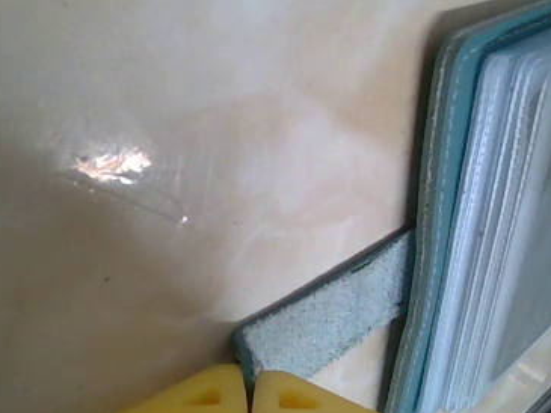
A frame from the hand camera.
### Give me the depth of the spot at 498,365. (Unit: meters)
Somewhere near 0.156 m.

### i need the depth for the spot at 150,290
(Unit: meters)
Close to 0.078 m.

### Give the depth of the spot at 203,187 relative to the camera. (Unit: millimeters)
Approximately 78 mm.

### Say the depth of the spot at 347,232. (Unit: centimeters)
10.7 cm, roughly.

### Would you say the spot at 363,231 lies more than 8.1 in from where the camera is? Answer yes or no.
no

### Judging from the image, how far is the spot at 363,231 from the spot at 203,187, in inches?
I get 1.7 in.

